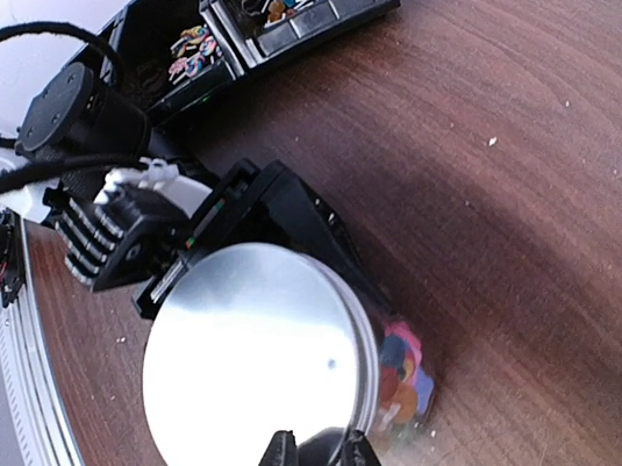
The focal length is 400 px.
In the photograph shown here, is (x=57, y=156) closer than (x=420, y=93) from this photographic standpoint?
Yes

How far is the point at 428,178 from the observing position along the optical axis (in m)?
0.216

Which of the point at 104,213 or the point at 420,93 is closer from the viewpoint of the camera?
the point at 104,213

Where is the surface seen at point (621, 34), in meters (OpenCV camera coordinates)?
(0.201, -0.130, 0.177)

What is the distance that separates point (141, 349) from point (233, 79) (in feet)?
0.720

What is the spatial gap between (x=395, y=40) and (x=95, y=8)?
1.844 ft

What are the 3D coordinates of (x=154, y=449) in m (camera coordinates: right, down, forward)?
(-0.117, 0.161, 0.248)

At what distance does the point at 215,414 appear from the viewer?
107 mm

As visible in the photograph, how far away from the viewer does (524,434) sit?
0.150 metres

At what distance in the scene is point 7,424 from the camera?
1.194ft

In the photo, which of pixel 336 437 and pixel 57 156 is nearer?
pixel 336 437

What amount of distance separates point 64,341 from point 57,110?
0.903 ft

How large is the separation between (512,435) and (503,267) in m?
0.083

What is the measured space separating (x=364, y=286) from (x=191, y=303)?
79 millimetres

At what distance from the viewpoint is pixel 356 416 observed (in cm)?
9.2

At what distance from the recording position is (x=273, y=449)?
0.260 ft

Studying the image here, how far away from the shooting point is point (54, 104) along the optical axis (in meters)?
0.174

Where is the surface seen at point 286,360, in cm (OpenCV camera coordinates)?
(-0.7, 3.5, 10.4)

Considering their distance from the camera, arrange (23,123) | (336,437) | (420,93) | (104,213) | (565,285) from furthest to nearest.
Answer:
(420,93) → (23,123) → (565,285) → (104,213) → (336,437)

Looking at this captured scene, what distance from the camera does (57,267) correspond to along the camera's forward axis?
38.8 centimetres

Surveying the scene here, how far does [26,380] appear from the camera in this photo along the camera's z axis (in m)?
0.361

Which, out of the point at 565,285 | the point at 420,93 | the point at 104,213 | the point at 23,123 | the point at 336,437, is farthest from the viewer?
the point at 420,93

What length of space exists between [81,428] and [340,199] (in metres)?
0.312
